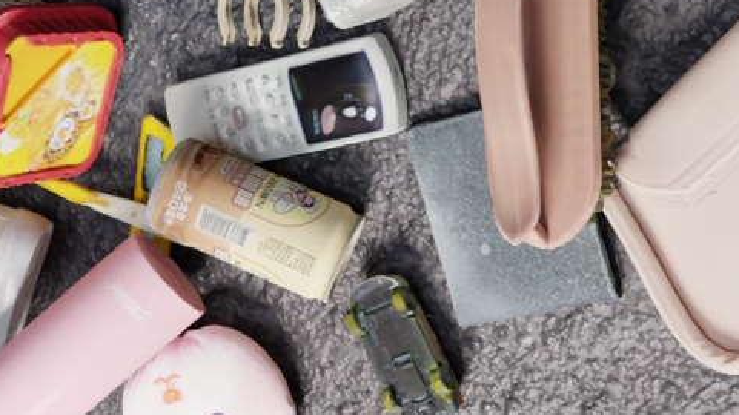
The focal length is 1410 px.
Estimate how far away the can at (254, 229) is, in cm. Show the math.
Edge pixels: (156, 179), (348, 260)
Physical size: about 12.0 cm
Size in the image = sqrt((348 - 156)^2 + (260 - 179)^2) = 208 px
Depth = focal length * physical size / size in the image = 1410 * 12.0 / 208 = 81.3 cm
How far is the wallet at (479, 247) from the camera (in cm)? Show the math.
Edge pixels: (476, 111), (534, 316)
Physical size: about 11.6 cm
Size in the image = sqrt((534 - 476)^2 + (316 - 111)^2) = 213 px
Depth = focal length * physical size / size in the image = 1410 * 11.6 / 213 = 76.8 cm
